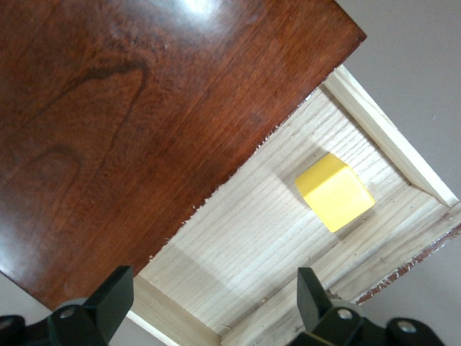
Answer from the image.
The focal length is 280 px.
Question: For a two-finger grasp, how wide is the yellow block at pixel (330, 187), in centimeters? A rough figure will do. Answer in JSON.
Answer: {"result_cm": 5}

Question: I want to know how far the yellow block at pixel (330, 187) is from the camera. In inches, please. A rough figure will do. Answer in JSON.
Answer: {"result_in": 10}

